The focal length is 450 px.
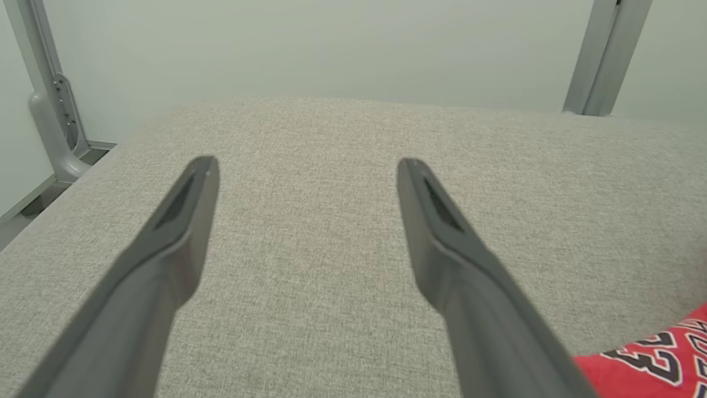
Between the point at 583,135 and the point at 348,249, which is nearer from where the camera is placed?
the point at 348,249

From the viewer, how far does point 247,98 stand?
1.589ft

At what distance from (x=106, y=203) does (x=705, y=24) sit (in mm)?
823

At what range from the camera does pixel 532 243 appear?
0.983 ft

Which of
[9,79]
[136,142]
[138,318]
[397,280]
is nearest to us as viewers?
[138,318]

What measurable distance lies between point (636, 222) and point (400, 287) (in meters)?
0.17

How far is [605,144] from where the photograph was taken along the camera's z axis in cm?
41.1

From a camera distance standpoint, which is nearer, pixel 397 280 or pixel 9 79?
pixel 397 280

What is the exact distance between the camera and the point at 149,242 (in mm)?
78

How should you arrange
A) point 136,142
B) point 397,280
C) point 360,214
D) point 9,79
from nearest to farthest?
1. point 397,280
2. point 360,214
3. point 136,142
4. point 9,79

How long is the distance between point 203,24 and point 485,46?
0.48 m

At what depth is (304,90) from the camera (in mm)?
802

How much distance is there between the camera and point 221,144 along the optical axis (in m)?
0.39

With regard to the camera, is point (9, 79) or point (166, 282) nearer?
point (166, 282)

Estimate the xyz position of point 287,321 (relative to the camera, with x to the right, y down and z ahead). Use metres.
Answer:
(-0.037, 0.067, 0.248)

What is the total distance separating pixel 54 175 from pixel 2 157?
0.13m

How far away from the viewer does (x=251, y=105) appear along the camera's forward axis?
0.47m

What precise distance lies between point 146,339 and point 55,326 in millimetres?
223

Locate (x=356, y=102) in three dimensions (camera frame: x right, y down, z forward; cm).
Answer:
(0.3, -10.4, 47.7)

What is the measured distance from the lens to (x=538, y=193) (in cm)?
34.1

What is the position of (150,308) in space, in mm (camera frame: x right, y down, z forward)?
(-33, 18, 70)

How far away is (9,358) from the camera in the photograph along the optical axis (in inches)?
8.66

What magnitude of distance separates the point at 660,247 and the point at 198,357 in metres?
0.28
